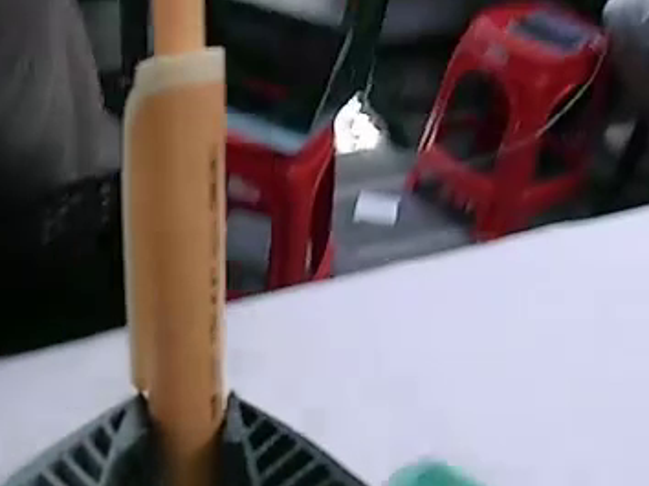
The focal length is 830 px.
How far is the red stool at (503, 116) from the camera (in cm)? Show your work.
Real span ≈ 38.0 cm
Edge pixels: (439, 94), (591, 147)
Apparent span = √((591 − 439)² + (147 − 94)²) = 161 px
Distance = focal length × real span ÷ apparent span = 830 × 38.0 ÷ 161 = 195.9 cm
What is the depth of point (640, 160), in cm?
202.1
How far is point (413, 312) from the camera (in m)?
0.622
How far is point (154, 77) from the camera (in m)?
0.112
